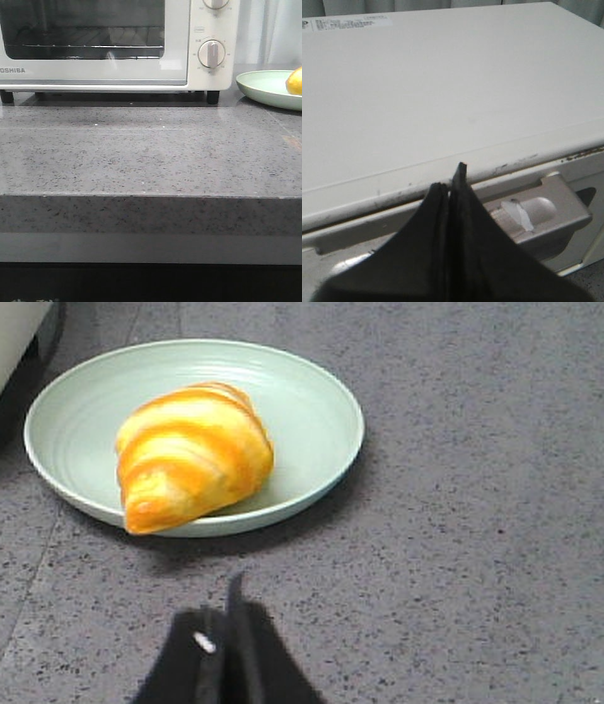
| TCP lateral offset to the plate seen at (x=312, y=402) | Right 6.1 cm. |
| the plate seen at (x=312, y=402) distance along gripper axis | 36.2 cm. |
